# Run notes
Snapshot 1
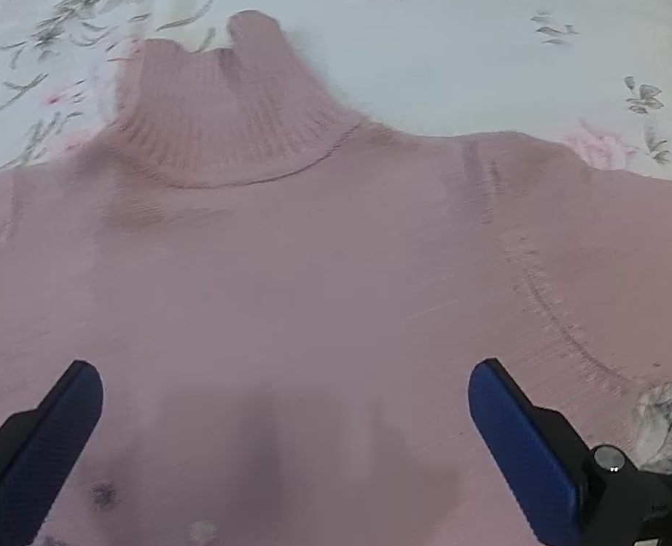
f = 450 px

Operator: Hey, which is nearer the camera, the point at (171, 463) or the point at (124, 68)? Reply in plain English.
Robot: In this photo, of the point at (171, 463) and the point at (124, 68), the one closer to the camera is the point at (171, 463).
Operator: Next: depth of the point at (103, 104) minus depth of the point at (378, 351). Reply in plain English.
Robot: Subtracting the depth of the point at (378, 351) from that of the point at (103, 104) gives 2.6 in.
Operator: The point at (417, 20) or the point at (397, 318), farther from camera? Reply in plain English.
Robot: Between the point at (417, 20) and the point at (397, 318), the one lying at greater depth is the point at (417, 20).
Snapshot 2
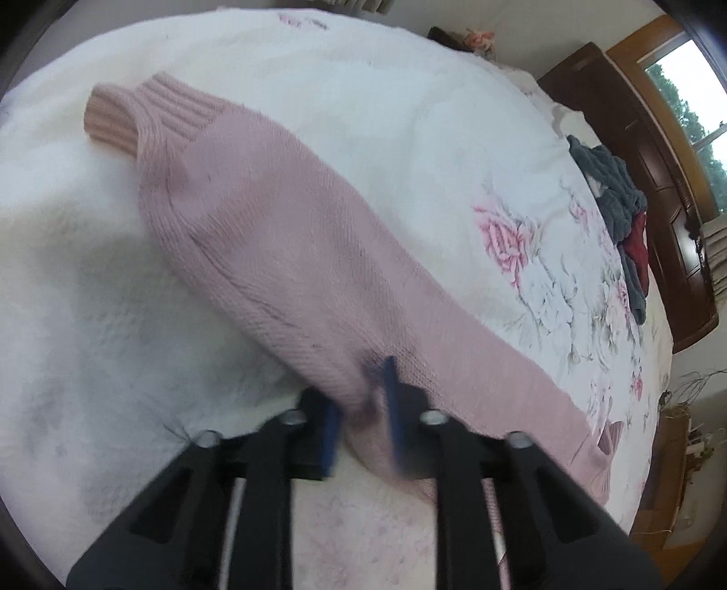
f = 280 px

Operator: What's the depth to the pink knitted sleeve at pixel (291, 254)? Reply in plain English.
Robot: Relative to the camera, the pink knitted sleeve at pixel (291, 254) sits at a depth of 4.6 in.
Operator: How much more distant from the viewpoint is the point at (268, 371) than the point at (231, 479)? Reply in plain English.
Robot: The depth offset of the point at (268, 371) relative to the point at (231, 479) is 2.0 in.
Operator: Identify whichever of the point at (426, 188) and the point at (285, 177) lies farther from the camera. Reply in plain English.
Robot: Seen from the camera, of the point at (426, 188) and the point at (285, 177) the further one is the point at (426, 188).
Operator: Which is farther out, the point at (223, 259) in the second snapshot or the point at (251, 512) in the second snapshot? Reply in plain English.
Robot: Out of the point at (223, 259) in the second snapshot and the point at (251, 512) in the second snapshot, the one further from the camera is the point at (223, 259) in the second snapshot.
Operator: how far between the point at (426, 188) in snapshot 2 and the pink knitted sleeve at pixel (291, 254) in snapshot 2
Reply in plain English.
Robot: Between the point at (426, 188) in snapshot 2 and the pink knitted sleeve at pixel (291, 254) in snapshot 2, the distance is 5.0 in.
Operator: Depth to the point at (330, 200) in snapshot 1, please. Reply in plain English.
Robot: The depth of the point at (330, 200) in snapshot 1 is 10.4 in.
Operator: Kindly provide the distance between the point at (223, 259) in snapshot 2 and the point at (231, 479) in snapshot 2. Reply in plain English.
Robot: The point at (223, 259) in snapshot 2 and the point at (231, 479) in snapshot 2 are 3.2 in apart.
